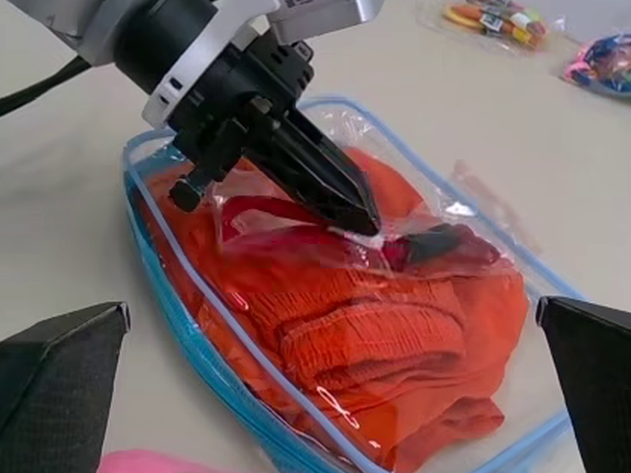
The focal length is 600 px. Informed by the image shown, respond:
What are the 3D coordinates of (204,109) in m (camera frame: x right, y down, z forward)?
(-0.045, -0.051, 0.245)

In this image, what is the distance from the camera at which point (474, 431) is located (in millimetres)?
251

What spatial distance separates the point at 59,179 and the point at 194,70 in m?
0.160

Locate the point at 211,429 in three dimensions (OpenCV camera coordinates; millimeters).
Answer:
(-43, 80, 242)

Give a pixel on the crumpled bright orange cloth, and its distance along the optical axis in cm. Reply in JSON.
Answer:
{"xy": [366, 329], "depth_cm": 26.0}

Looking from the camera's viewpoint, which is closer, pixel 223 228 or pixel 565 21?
pixel 223 228

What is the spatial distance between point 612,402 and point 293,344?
7.17 inches

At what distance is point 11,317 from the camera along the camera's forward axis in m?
0.272

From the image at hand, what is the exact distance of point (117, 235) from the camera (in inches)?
12.71

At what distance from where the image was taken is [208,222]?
0.293m

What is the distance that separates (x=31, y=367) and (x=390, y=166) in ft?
1.055

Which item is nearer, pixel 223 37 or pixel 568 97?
pixel 223 37

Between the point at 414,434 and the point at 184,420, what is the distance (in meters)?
0.095

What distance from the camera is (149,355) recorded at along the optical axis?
26.6 cm

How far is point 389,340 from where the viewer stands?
25.9 cm

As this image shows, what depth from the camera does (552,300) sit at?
0.318 feet

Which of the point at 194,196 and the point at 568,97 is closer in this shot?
the point at 194,196

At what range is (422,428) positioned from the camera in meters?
0.240
